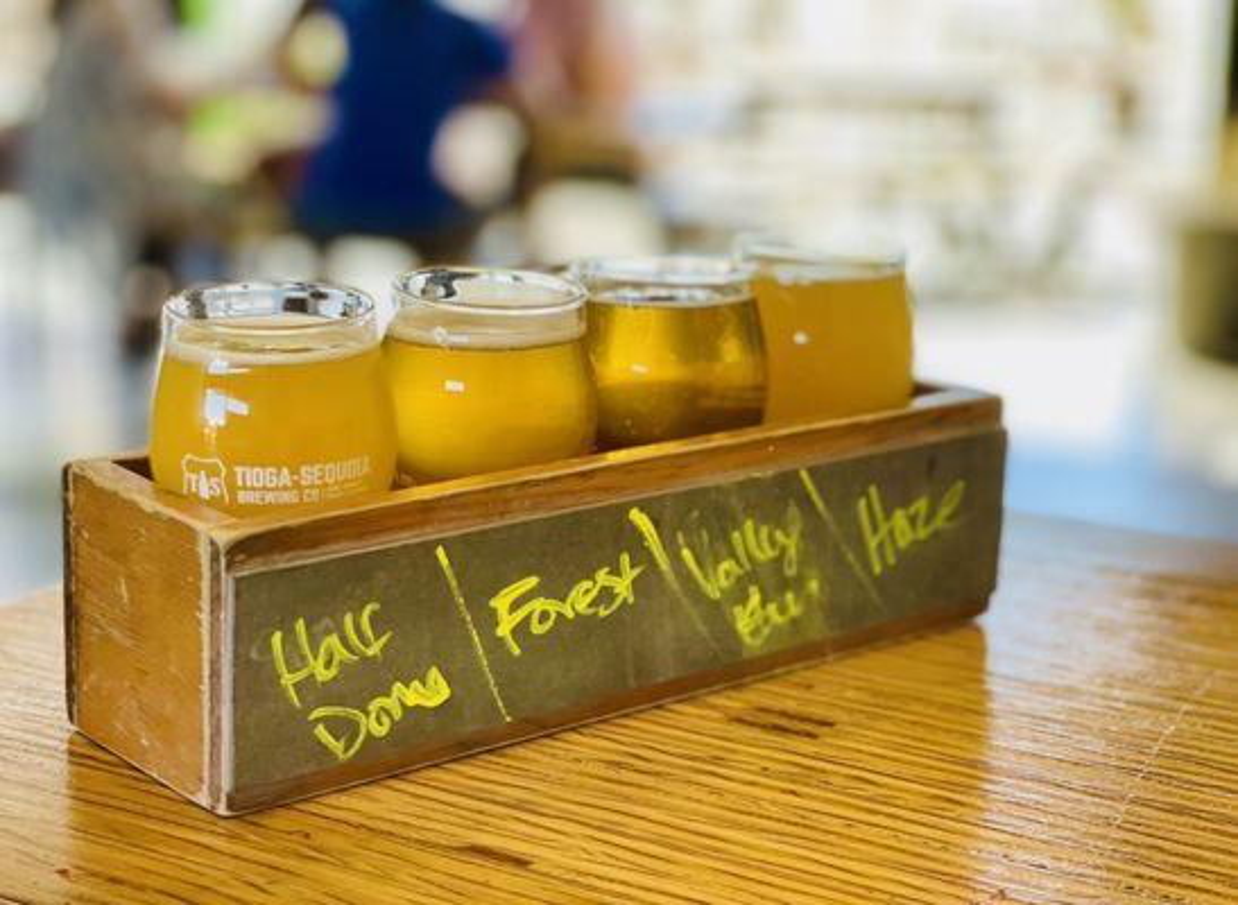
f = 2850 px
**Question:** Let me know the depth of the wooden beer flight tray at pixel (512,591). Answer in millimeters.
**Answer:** 826 millimeters

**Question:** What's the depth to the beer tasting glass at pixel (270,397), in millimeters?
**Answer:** 787 millimeters

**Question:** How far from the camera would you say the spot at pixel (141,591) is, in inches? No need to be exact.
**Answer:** 31 inches

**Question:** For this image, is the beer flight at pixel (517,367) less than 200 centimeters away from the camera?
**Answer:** Yes

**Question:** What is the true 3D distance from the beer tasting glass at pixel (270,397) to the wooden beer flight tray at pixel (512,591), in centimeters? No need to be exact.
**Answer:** 9 centimeters

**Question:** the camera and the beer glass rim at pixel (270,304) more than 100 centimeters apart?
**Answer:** No

